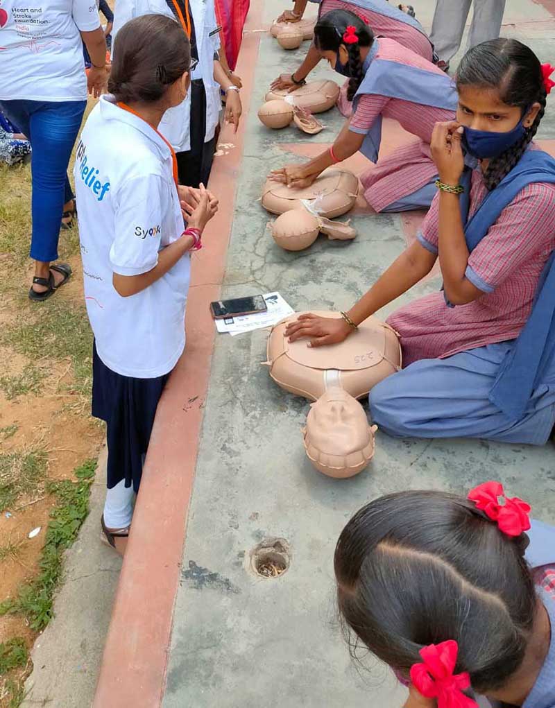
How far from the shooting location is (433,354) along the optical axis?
247cm

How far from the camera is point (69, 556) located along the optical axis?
2.61 meters

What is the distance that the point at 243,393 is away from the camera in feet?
8.32

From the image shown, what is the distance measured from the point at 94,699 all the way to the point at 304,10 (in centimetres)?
631

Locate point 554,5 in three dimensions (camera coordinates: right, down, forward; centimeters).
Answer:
(284, -358, 640)

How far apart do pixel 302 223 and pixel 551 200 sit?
1.54m

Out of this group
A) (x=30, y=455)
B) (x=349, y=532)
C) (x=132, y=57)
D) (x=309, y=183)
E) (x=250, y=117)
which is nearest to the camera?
(x=349, y=532)

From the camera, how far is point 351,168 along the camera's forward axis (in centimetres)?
405

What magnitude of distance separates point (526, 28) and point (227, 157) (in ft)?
11.6

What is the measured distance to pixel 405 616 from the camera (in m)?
1.04

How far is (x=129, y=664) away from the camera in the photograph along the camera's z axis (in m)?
1.70

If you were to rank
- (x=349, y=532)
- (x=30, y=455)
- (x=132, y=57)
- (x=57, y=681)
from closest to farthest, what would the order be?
(x=349, y=532) → (x=132, y=57) → (x=57, y=681) → (x=30, y=455)

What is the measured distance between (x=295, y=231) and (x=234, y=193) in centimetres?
85

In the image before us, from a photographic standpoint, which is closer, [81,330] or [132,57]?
[132,57]

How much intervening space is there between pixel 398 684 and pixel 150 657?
68 cm

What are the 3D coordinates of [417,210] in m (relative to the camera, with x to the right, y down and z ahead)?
(0.81, -0.83, 3.61)

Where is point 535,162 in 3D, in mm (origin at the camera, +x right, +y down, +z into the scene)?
(771, -573, 1868)

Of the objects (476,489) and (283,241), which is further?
(283,241)

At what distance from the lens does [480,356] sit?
7.26 ft

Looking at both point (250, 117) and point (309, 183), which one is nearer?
point (309, 183)

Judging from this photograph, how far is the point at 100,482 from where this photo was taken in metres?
2.89

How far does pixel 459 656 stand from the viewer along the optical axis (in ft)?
3.33

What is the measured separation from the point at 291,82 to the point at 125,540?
378cm
